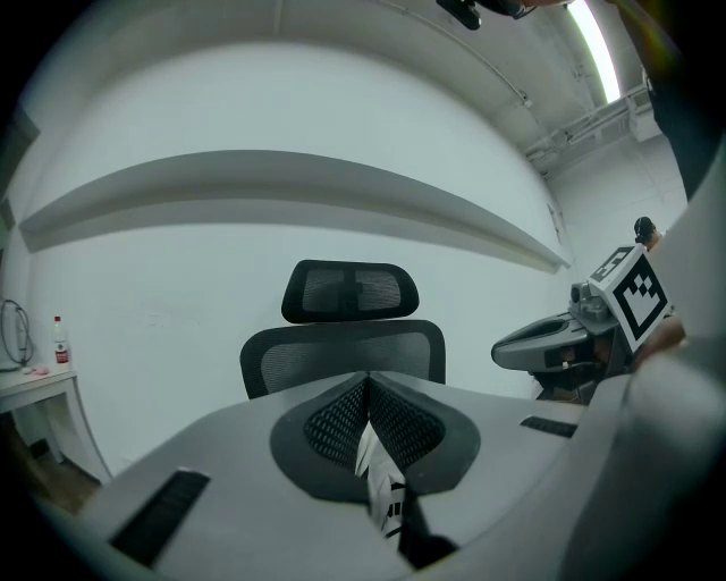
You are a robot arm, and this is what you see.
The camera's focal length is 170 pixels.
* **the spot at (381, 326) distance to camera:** 45 cm.
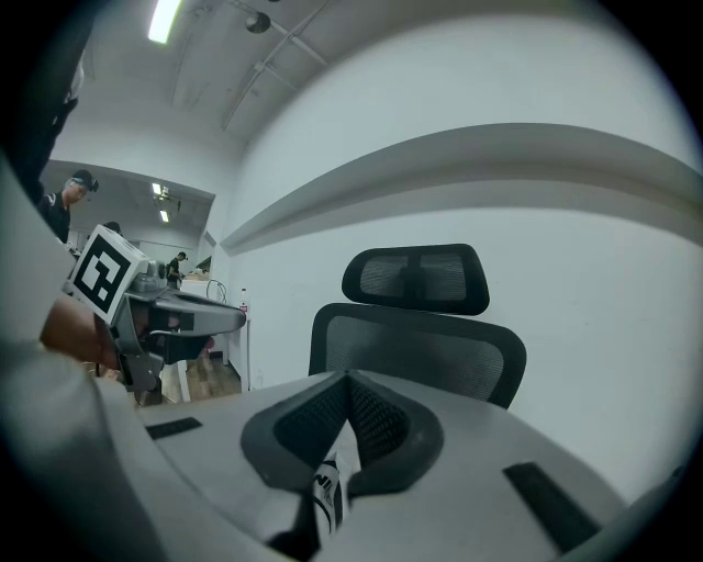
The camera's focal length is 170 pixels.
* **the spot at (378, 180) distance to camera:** 54 cm.
